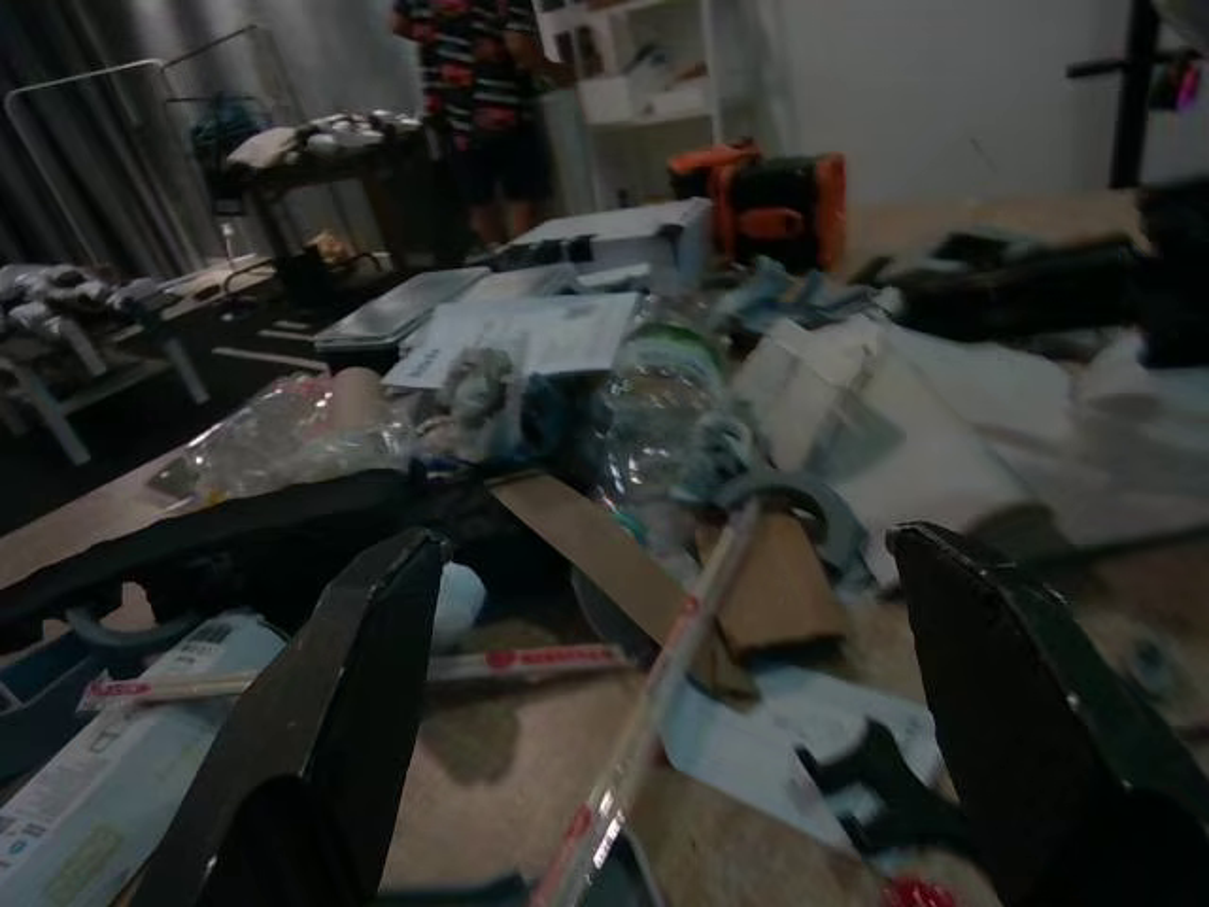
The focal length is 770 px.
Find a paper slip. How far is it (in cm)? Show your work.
Position in the image: (560, 335)
Endpoints: (415, 348), (627, 326)
Size in pixels = √((627 - 415)² + (348 - 326)²) = 213 px
True size ≈ 12.9 cm
Distance = focal length · true size / size in pixels = 770 · 12.9 / 213 = 46.6 cm
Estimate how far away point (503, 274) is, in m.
0.619
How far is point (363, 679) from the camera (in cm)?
7.6
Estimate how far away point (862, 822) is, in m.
0.202
